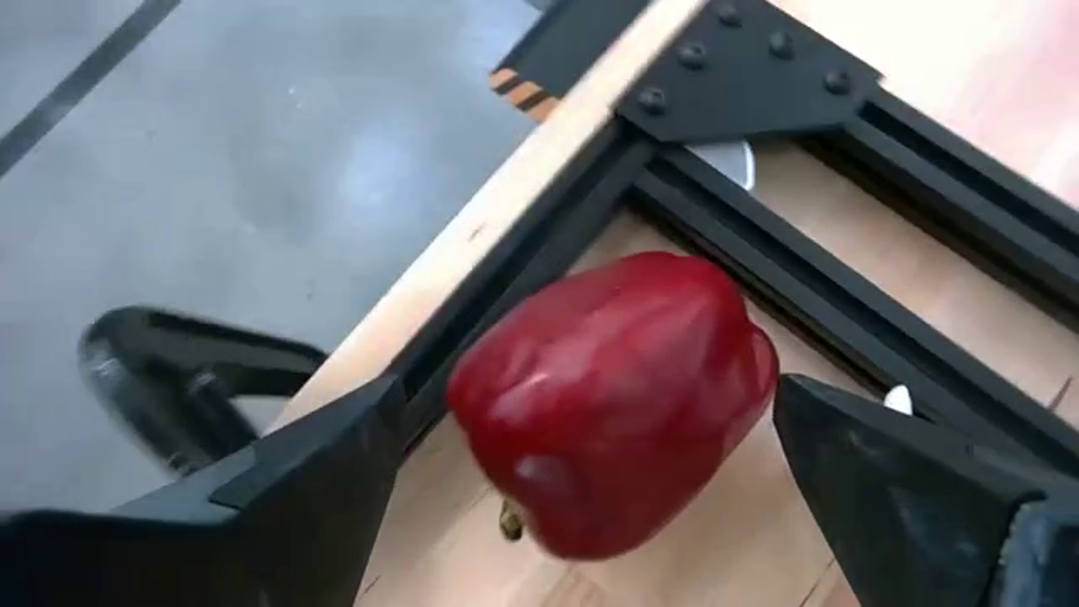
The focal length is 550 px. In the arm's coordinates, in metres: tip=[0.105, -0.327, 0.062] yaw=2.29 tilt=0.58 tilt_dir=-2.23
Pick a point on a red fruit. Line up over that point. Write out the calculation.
Red fruit: at (612, 386)
Spot straight below the gripper: (604, 400)
Gap right in the image ≈ 0.002 m
Gap up in the image ≈ 0.002 m
Image right, in the arm's axes = (cos(yaw), sin(yaw)) = (cos(2.29), sin(2.29)) = (-0.659, 0.752)
Image up, in the arm's axes = (-sin(yaw), cos(yaw)) = (-0.752, -0.659)
Move = gap right × image right + gap up × image up = 0.002 × (-0.659, 0.752) + 0.002 × (-0.752, -0.659) = (-0.003, 0.000) m
Goal = tip + move = (0.105, -0.327) + (-0.003, 0.000) = (0.102, -0.327) m
Distance to move = √((-0.003)² + 0.000²) = 0.003 m
Lined up before the move (within 0.02 m)? 0.003 < 0.02, so yes
